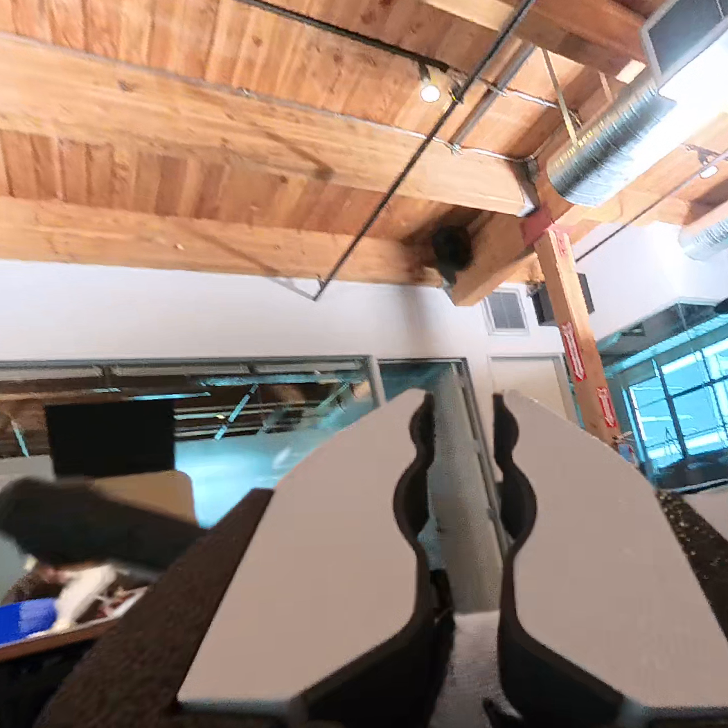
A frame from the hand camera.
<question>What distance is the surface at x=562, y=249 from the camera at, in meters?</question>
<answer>Approximately 4.163 m.</answer>
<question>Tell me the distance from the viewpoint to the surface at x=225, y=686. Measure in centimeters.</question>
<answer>6.4 cm from the camera.</answer>
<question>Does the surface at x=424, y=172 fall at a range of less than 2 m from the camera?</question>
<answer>no</answer>
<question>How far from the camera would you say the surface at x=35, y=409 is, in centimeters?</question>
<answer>408.4 cm or so.</answer>
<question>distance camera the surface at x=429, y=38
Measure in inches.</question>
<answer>It's about 127.2 in away.</answer>
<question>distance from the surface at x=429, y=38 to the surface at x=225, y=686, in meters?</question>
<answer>~3.640 m</answer>
